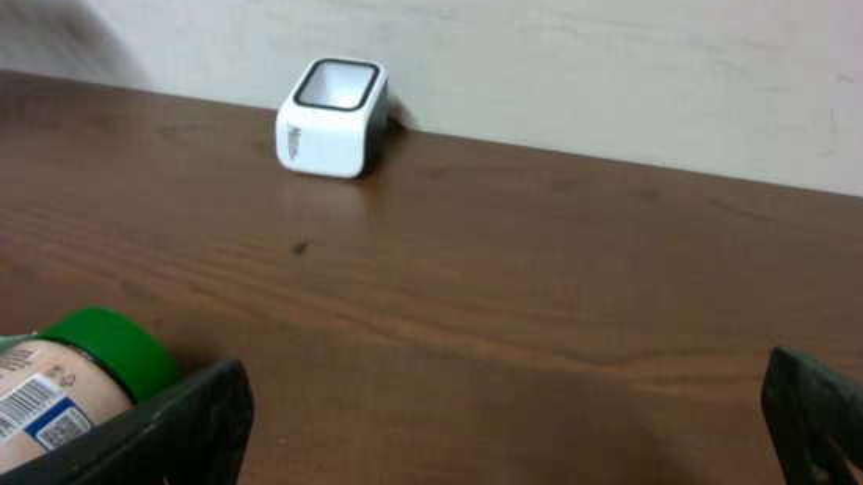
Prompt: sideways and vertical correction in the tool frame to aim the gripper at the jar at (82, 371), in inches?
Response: The gripper should go 6.9 in left and 3.0 in down.

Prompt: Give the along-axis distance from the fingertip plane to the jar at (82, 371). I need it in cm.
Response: Around 9.1 cm forward.

